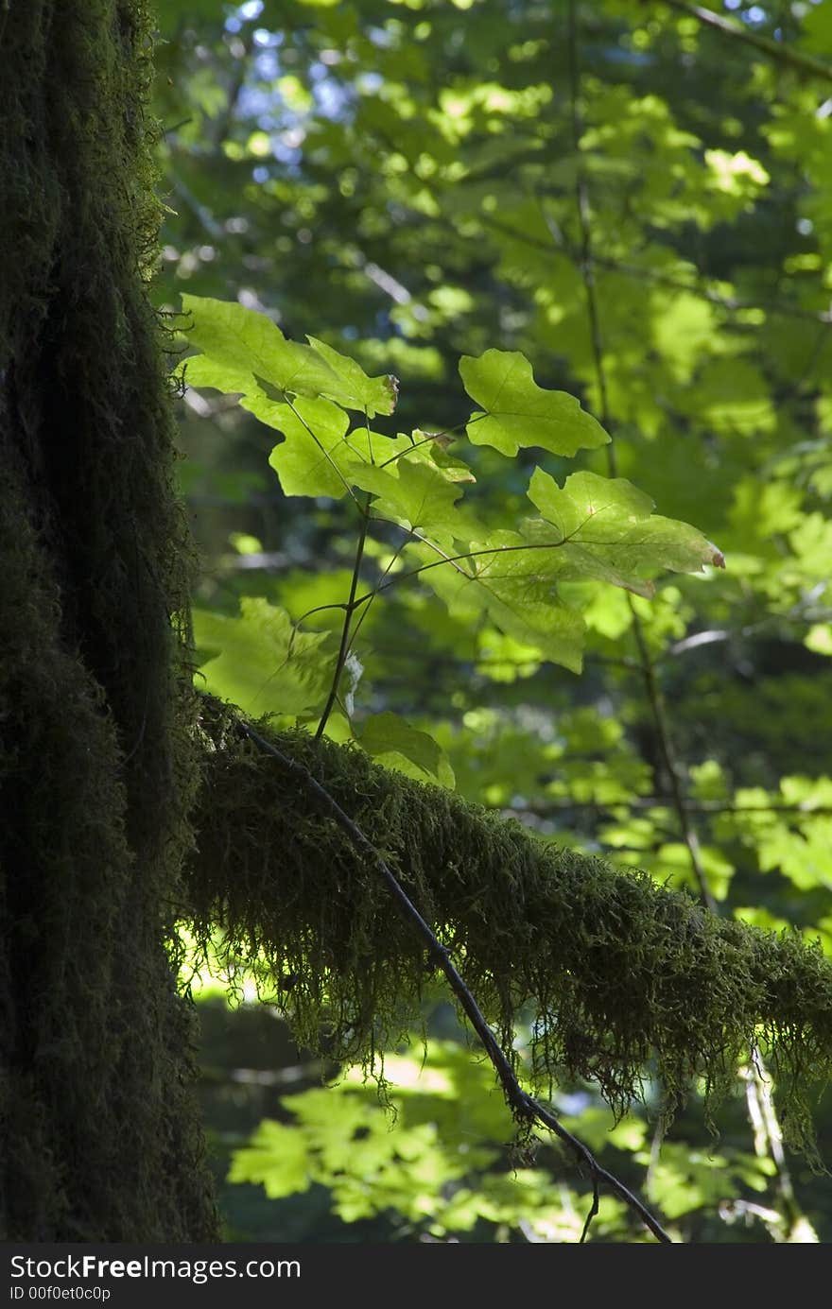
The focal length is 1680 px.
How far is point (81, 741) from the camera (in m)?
1.04
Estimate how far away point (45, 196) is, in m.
1.05
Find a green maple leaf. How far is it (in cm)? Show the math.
Pixel: (274, 363)
Edges: (190, 332), (394, 404)
Apparent span = sqrt((394 - 190)**2 + (404 - 332)**2) = 216 px
Actual span ~ 15.7 cm
Depth = focal length * actual span / apparent span = 1680 * 15.7 / 216 = 122.1 cm
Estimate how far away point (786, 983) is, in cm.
135.0
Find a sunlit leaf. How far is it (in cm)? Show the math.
Pixel: (523, 407)
Edges: (460, 372), (595, 446)
Apparent span = sqrt((595 - 460)**2 + (446 - 372)**2) = 154 px
Actual span ~ 11.2 cm
Depth = focal length * actual span / apparent span = 1680 * 11.2 / 154 = 122.2 cm
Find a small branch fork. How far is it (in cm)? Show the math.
Pixel: (465, 998)
Edges: (241, 719), (662, 1241)
Apparent span = sqrt((662 - 241)**2 + (1241 - 719)**2) = 671 px
Actual span ~ 46.6 cm
Depth = focal length * actual span / apparent span = 1680 * 46.6 / 671 = 116.7 cm
